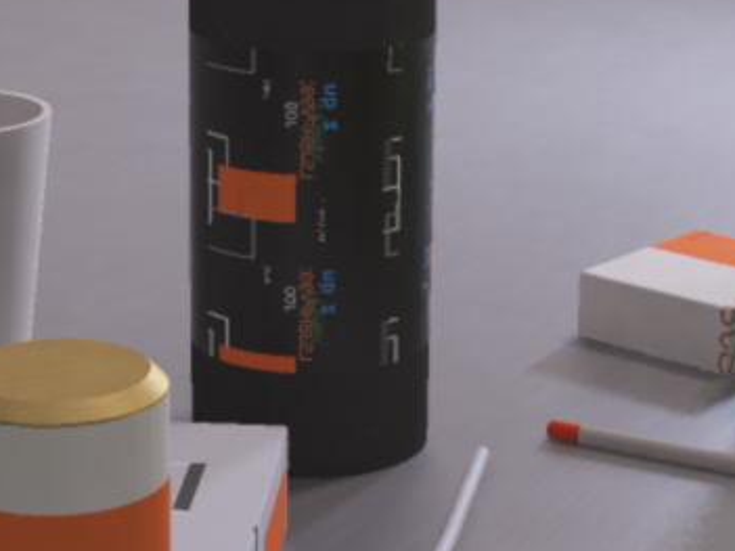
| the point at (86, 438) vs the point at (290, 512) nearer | point at (86, 438) |
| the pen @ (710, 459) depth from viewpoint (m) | 0.894 |
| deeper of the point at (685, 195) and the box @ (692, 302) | point at (685, 195) |
